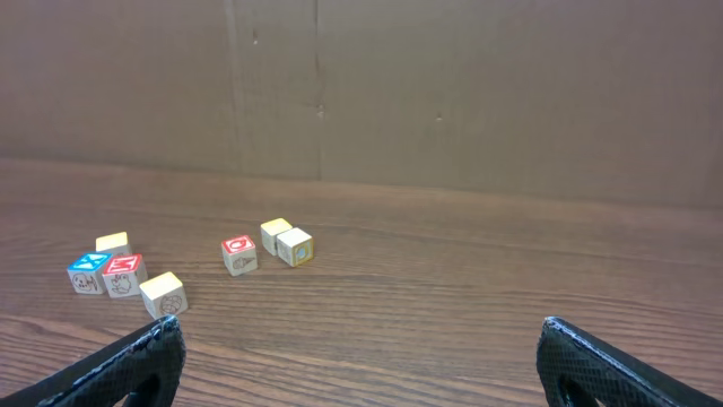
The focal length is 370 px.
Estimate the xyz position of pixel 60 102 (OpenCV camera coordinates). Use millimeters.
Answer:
(-564, -189, 688)

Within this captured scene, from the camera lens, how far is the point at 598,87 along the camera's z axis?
1.720 feet

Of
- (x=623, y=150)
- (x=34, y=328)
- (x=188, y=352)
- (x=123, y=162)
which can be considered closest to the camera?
(x=188, y=352)

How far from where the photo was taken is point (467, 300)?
0.374 metres

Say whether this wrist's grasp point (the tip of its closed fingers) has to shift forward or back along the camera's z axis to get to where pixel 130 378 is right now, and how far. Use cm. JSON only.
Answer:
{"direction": "back", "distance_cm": 2.1}

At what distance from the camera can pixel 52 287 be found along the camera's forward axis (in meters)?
0.384

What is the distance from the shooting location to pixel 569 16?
0.494m

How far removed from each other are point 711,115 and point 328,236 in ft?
1.859

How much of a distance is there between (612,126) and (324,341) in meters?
0.520

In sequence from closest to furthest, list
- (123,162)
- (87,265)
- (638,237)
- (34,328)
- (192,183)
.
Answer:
1. (34,328)
2. (87,265)
3. (638,237)
4. (192,183)
5. (123,162)

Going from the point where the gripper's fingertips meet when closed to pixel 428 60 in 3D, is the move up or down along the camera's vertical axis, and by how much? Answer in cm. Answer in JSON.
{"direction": "up", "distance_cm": 24.6}

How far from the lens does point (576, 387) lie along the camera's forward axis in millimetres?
80

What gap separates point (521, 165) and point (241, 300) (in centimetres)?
46.6

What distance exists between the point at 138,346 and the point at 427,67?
1.803ft

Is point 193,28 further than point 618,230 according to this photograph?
Yes

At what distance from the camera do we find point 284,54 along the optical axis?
1.889 ft

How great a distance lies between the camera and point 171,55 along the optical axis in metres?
0.607

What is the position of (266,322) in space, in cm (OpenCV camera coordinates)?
(-8.7, 11.4, 34.4)

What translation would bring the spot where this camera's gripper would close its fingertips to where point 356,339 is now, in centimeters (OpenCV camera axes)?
(-0.1, 8.8, 23.2)

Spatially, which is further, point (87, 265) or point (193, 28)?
point (193, 28)

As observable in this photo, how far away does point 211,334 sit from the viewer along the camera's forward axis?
0.331 m

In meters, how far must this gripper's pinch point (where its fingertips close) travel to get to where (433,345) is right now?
0.254

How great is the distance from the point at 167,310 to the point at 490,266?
1.133ft

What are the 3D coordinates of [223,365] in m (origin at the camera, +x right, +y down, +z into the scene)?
(-0.111, 0.135, 0.301)

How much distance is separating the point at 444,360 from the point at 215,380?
187mm

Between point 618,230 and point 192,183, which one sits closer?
point 618,230

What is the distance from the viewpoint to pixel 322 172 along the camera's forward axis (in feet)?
2.131
